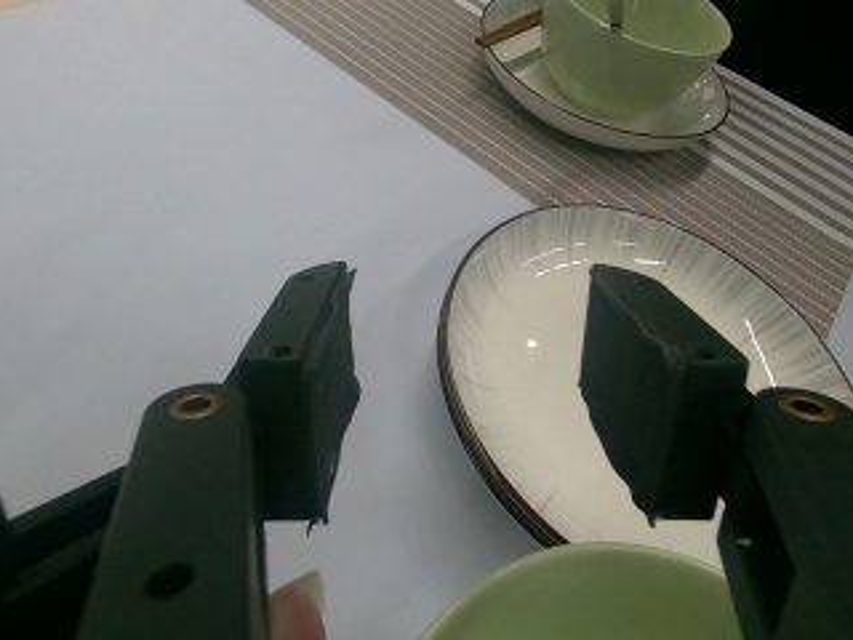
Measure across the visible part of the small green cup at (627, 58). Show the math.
Physical span ≈ 10.2 cm
Edges: (545, 58), (715, 58)
Span in the image = 715 - 545 = 170 px
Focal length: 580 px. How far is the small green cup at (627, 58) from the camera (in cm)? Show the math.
Depth = focal length * physical span / span in the image = 580 * 10.2 / 170 = 34.8 cm
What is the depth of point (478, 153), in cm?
35.0
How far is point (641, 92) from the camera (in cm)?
35.5
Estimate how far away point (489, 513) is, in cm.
21.8
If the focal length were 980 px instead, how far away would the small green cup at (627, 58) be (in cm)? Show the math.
Depth = focal length * physical span / span in the image = 980 * 10.2 / 170 = 58.8 cm
